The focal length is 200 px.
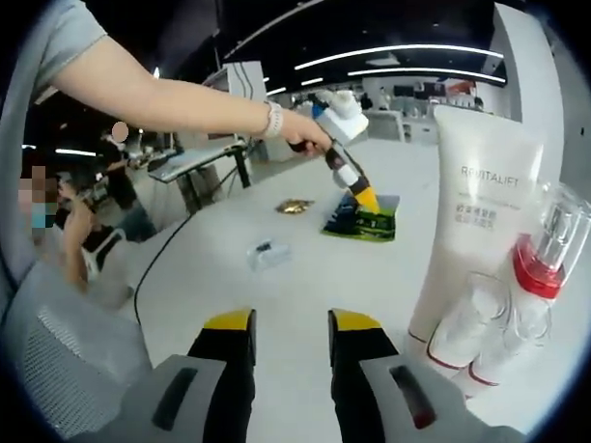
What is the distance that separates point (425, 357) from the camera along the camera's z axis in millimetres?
77

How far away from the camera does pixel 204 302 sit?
236 mm

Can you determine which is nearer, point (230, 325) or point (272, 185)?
point (230, 325)

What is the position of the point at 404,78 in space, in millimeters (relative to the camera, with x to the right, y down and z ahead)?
(2649, -3463, 3548)

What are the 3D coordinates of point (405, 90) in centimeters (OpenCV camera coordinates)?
(267.2, -318.5, 369.5)

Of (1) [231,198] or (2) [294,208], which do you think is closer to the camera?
(2) [294,208]

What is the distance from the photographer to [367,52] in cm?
343.3

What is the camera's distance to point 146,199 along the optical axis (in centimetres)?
148.3

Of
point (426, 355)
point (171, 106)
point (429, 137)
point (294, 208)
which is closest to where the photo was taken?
point (426, 355)

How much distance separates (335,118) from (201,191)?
191.0 cm

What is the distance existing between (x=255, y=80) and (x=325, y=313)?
5.045 meters

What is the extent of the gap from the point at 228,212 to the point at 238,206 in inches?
1.36

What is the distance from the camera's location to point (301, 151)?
0.346 m

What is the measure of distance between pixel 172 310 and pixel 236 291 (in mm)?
100

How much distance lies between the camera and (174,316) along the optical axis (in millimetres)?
218

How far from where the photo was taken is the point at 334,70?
4.040m

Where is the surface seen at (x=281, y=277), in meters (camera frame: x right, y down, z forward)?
(-0.018, 0.073, 0.260)

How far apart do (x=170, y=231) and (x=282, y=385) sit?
444 millimetres

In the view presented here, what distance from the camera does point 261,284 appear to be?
25.4 cm

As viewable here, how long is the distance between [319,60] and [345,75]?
2.499 feet

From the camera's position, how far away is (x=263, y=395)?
0.129 m

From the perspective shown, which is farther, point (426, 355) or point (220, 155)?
point (220, 155)

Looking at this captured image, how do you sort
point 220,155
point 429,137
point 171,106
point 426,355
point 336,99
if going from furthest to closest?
point 429,137 → point 220,155 → point 336,99 → point 171,106 → point 426,355
